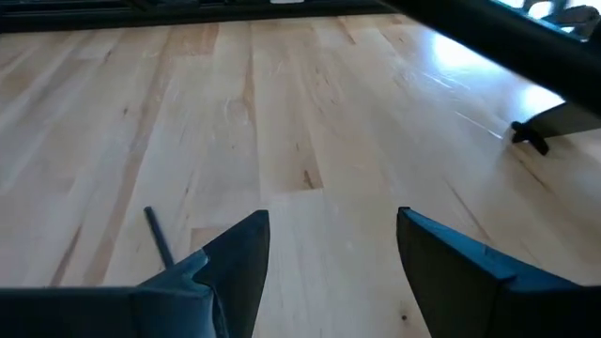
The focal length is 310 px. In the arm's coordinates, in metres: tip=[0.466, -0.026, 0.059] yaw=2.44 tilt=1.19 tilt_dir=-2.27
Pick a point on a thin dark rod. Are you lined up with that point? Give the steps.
Thin dark rod: at (158, 234)
Where the gripper would land, going straight down: (326, 303)
Error right in the image ≈ -0.100 m
Error up in the image ≈ 0.040 m
Image right, in the arm's axes = (cos(yaw), sin(yaw)) = (cos(2.44), sin(2.44)) = (-0.764, 0.645)
Image up, in the arm's axes = (-sin(yaw), cos(yaw)) = (-0.645, -0.764)
Move = error right × image right + error up × image up = -0.100 × (-0.764, 0.645) + 0.040 × (-0.645, -0.764) = (0.051, -0.095) m
Target = tip + move = (0.466, -0.026) + (0.051, -0.095) = (0.517, -0.121) m
Distance to move = √(0.051² + (-0.095)²) = 0.108 m
Lined up (within 0.02 m)? 0.108 ≥ 0.02, so no
